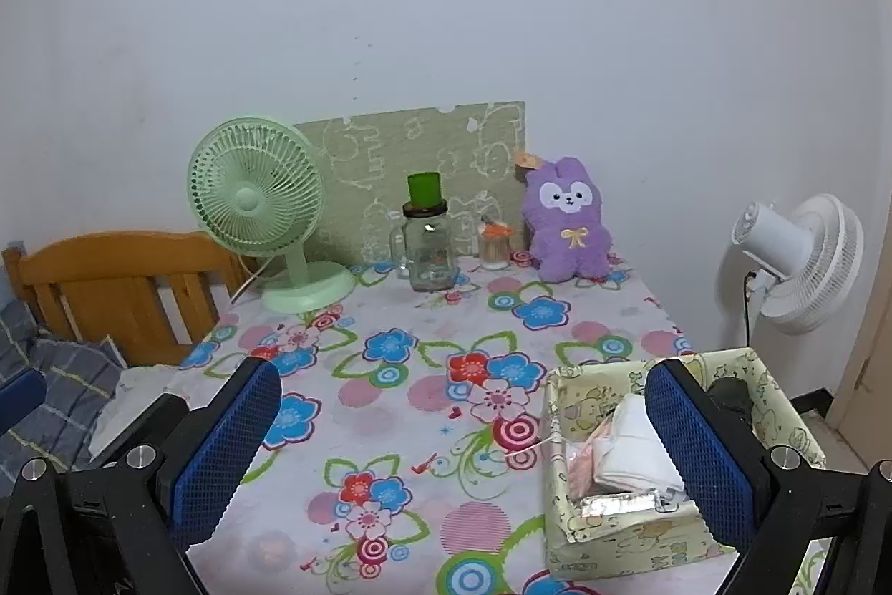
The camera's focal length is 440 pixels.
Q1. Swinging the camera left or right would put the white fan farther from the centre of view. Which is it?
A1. left

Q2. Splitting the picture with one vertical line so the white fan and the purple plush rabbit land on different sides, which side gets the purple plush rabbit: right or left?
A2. left

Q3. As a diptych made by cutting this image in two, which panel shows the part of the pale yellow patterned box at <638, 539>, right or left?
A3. right

